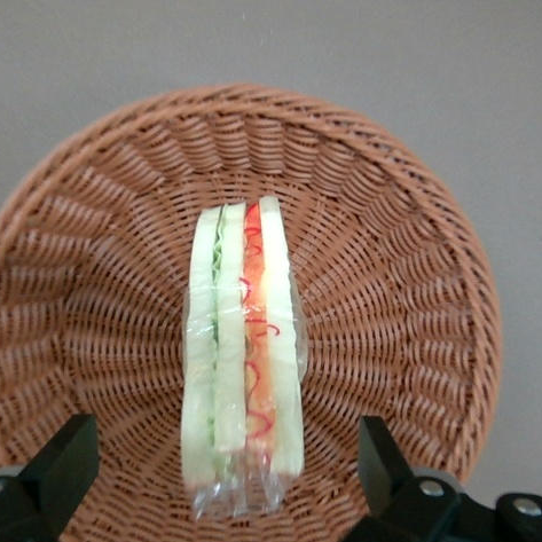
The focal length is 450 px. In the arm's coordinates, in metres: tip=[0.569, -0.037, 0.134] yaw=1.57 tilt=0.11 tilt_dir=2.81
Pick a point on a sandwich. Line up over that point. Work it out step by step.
Sandwich: at (241, 355)
Going straight down, the gripper lands at: (232, 411)
Gap right in the picture ≈ 0.004 m
Gap up in the picture ≈ 0.019 m
Picture right, in the arm's axes = (cos(yaw), sin(yaw)) = (cos(1.57), sin(1.57)) = (0.001, 1.000)
Picture up, in the arm's axes = (-sin(yaw), cos(yaw)) = (-1.000, 0.001)
Move = gap right × picture right + gap up × picture up = 0.004 × (0.001, 1.000) + 0.019 × (-1.000, 0.001) = (-0.019, 0.004) m
New position = tip + move = (0.569, -0.037) + (-0.019, 0.004) = (0.550, -0.033) m
Distance to move = √((-0.019)² + 0.004²) = 0.019 m
Lined up before the move (within 0.02 m)? 0.019 < 0.02, so yes
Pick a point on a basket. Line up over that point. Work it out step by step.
Basket: at (79, 297)
Going straight down, the gripper lands at: (232, 411)
Gap right in the picture ≈ -0.099 m
Gap up in the picture ≈ 0.036 m
Picture right, in the arm's axes = (cos(yaw), sin(yaw)) = (cos(1.57), sin(1.57)) = (0.001, 1.000)
Picture up, in the arm's axes = (-sin(yaw), cos(yaw)) = (-1.000, 0.001)
Move = gap right × picture right + gap up × picture up = -0.099 × (0.001, 1.000) + 0.036 × (-1.000, 0.001) = (-0.036, -0.099) m
New position = tip + move = (0.569, -0.037) + (-0.036, -0.099) = (0.533, -0.136) m
Distance to move = √((-0.036)² + (-0.099)²) = 0.105 m
Lined up before the move (within 0.02 m)? 0.105 ≥ 0.02, so no
